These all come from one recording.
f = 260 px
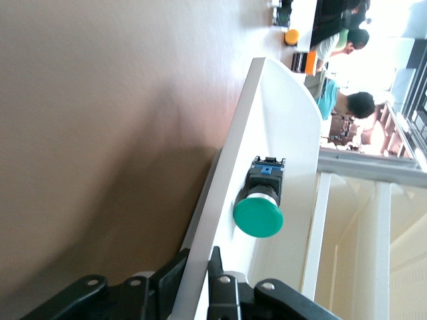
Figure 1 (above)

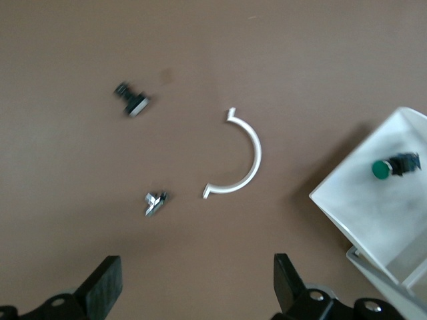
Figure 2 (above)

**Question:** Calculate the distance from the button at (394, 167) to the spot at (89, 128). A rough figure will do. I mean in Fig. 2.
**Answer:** Around 61 cm, point to point.

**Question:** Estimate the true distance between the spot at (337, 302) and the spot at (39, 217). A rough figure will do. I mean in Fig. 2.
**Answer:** Just about 60 cm.

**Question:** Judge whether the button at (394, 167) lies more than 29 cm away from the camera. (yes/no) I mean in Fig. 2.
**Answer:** Yes

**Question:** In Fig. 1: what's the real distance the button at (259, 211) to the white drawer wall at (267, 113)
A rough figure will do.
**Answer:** roughly 12 cm

